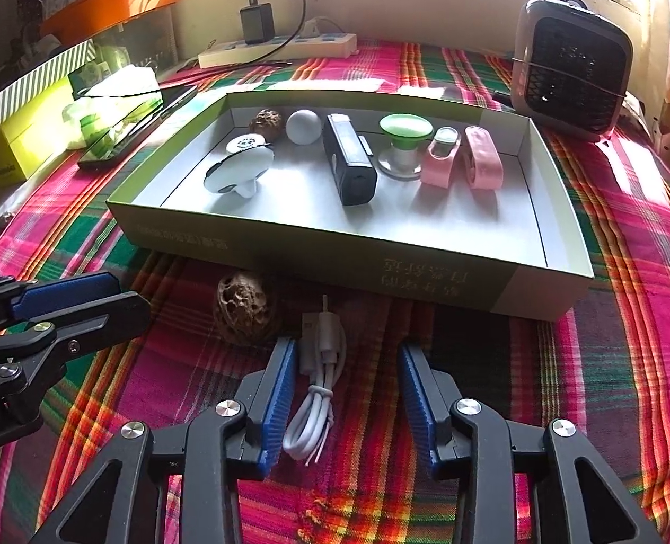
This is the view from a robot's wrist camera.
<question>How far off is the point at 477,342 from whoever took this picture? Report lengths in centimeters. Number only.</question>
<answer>12.9</answer>
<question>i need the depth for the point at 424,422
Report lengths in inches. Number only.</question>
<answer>3.0</answer>
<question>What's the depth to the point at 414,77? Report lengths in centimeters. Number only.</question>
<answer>32.7</answer>
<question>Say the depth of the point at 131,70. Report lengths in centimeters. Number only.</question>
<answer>31.2</answer>
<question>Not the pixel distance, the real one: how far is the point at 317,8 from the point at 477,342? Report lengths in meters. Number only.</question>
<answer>0.586</answer>
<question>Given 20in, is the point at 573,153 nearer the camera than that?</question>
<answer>Yes</answer>
